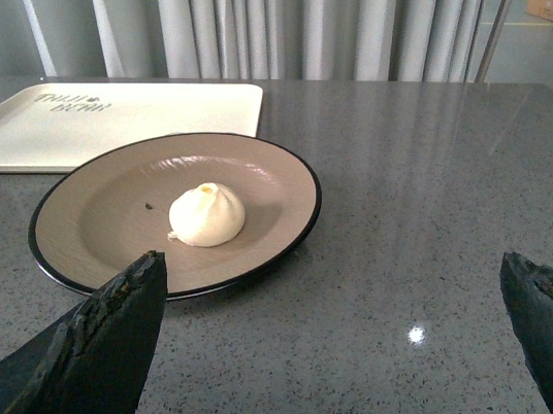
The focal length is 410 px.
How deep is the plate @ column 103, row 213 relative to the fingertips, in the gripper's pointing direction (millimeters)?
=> 201 mm
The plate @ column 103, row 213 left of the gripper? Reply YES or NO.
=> YES
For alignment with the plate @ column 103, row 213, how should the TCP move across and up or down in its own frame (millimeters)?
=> left by 165 mm and down by 131 mm
